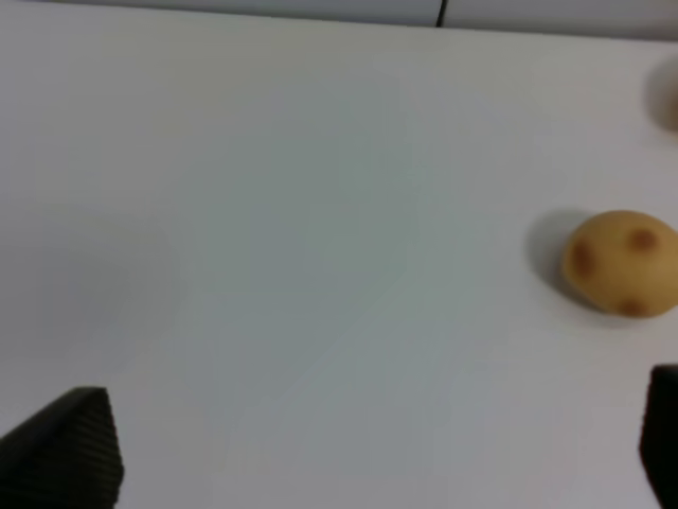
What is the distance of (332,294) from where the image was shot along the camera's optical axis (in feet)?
1.346

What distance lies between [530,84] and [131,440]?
0.370 meters

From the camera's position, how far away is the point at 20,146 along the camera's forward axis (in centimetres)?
44.2

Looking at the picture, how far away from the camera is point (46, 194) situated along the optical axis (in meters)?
0.428

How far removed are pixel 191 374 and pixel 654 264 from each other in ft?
0.907

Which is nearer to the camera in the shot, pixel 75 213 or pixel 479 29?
pixel 75 213

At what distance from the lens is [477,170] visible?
0.454 m

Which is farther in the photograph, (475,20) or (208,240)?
(475,20)

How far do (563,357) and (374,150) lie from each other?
0.612ft

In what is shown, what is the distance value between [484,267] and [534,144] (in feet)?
0.350

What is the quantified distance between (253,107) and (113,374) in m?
0.207

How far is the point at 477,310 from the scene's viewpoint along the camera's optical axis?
411 mm

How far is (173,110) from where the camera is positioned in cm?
46.1

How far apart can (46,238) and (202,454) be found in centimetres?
17.2

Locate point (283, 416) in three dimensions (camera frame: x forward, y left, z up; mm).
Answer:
(378, 32, -97)

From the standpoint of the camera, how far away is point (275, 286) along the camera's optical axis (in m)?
0.410

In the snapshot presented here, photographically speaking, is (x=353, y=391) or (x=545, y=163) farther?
(x=545, y=163)

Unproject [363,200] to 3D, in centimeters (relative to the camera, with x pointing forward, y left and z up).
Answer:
(43.9, -1.8, 3.4)

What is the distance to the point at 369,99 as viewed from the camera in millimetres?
474

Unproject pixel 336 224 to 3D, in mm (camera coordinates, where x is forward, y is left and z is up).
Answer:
(431, 1, 17)

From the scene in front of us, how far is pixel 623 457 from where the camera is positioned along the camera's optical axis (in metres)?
0.378
